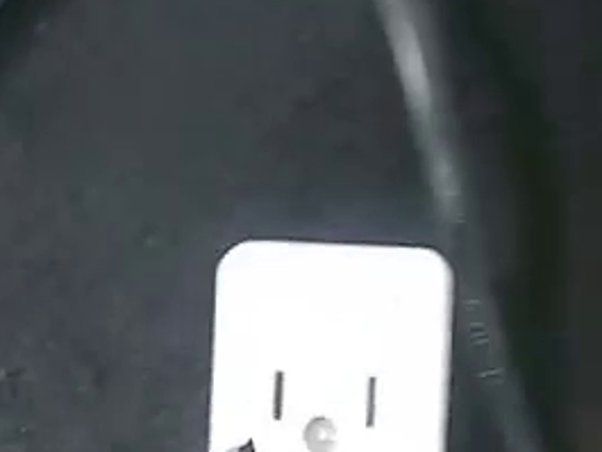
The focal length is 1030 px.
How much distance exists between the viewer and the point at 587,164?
0.15 m

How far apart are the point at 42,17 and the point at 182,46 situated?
2.2cm

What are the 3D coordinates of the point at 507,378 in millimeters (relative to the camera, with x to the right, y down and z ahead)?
(30, 22, 147)

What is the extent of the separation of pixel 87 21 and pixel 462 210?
6.3 cm

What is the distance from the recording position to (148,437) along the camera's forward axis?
0.497 ft

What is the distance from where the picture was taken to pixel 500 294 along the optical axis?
149 millimetres

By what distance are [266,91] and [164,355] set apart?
0.04 meters

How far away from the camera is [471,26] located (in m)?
0.15

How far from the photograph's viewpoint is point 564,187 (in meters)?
0.15

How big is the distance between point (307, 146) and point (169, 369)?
0.04 metres

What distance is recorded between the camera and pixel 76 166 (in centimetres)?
15.7

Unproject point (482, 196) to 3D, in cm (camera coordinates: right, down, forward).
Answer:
(2.6, -0.4, 15.0)

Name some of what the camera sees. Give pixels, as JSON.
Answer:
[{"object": "white outlet socket", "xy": [332, 432]}]

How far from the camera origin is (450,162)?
15.0 centimetres

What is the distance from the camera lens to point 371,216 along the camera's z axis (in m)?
0.15
